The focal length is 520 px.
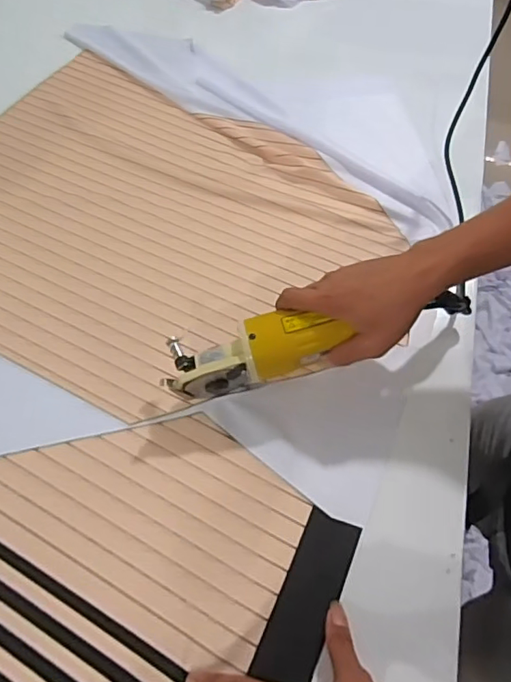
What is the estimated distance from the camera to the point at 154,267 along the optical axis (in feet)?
2.130

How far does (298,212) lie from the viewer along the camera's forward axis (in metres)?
0.671

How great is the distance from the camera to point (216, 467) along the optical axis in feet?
1.791

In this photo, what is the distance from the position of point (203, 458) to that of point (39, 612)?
0.580 feet

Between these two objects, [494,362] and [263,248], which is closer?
[263,248]

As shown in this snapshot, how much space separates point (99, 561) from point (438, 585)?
297mm

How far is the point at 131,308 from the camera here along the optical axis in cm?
62.6

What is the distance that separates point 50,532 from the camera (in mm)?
527

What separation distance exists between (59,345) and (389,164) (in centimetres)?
49.7

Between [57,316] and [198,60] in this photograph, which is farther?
[198,60]

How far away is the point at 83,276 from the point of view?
64.7cm

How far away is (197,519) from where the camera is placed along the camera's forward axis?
20.76 inches

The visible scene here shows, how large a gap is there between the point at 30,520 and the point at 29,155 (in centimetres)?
49.2

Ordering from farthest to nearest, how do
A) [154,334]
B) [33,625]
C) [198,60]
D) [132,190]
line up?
[198,60]
[132,190]
[154,334]
[33,625]

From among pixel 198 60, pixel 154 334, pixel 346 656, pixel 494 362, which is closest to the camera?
pixel 346 656

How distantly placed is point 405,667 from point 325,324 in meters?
0.273

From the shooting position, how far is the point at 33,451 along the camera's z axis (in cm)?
55.7

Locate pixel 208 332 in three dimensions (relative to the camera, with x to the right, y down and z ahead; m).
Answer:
(-0.054, -0.017, 0.606)

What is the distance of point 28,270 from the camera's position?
0.645 metres

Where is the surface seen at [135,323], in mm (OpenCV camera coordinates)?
(-139, -28, 616)

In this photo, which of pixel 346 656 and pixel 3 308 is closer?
pixel 346 656

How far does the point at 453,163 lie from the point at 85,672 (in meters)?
0.678

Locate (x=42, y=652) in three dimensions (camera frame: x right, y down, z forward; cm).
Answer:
(-17.2, 24.0, 49.7)
